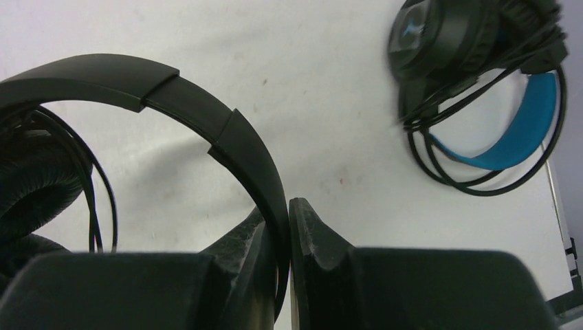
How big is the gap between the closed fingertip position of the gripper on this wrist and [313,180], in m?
0.168

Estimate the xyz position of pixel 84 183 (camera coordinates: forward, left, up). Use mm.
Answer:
(146, 101, -10)

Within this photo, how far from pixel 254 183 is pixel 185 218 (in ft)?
0.746

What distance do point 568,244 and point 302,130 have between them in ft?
1.218

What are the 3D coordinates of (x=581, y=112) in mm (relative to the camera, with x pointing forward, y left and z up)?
(361, -357, 64)

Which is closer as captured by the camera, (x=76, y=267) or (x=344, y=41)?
(x=76, y=267)

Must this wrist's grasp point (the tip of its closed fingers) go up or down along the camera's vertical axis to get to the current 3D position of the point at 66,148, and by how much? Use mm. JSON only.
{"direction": "up", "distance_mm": 26}

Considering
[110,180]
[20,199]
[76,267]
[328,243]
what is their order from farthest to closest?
[110,180]
[20,199]
[328,243]
[76,267]

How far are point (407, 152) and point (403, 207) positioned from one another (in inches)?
2.42

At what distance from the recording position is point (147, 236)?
0.287 m

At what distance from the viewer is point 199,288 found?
0.111ft

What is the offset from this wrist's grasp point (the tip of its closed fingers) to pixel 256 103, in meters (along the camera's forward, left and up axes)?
(0.154, 0.031, 0.080)

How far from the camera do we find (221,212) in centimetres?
29.9

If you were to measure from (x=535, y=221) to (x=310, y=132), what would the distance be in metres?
0.304

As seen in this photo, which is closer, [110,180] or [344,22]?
[110,180]

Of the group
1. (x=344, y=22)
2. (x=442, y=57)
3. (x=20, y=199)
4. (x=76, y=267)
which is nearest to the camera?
(x=76, y=267)

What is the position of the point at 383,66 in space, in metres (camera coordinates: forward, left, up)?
(0.327, -0.103, 0.108)

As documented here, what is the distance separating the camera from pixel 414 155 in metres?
0.315

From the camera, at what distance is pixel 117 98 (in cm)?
7.7

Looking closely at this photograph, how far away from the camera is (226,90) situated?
0.299 m

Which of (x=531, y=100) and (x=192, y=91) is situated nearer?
(x=192, y=91)

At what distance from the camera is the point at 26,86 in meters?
0.082

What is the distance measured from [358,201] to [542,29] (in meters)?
0.219

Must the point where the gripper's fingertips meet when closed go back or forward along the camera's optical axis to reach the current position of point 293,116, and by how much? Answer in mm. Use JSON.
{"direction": "forward", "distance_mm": 161}

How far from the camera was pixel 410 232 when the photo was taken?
334mm

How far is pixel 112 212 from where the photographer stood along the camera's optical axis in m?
0.281

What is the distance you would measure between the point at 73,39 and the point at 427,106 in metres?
0.331
